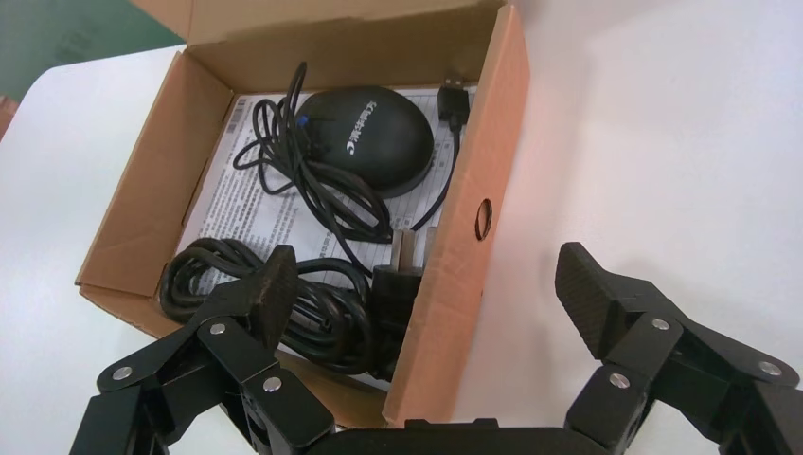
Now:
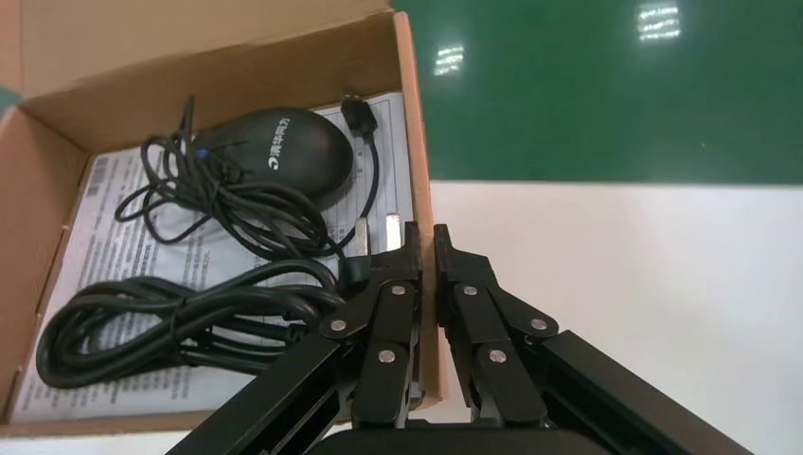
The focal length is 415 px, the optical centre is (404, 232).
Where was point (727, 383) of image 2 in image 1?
out of view
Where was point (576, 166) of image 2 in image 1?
out of view
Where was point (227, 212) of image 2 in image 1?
moved
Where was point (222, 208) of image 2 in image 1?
moved
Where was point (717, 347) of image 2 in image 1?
out of view
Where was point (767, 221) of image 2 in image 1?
out of view
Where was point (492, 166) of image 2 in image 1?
out of view
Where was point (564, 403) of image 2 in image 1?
on the gripper
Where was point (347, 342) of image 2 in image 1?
on the gripper
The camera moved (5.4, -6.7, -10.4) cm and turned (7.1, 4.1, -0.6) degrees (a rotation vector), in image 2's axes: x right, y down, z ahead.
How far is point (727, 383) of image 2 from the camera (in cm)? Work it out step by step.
Same point in image 1: out of view, so can't triangulate
Estimated depth ≈ 21.7 cm
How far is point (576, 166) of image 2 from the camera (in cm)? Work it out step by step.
Same point in image 1: out of view, so can't triangulate
Estimated depth ≈ 31.5 cm
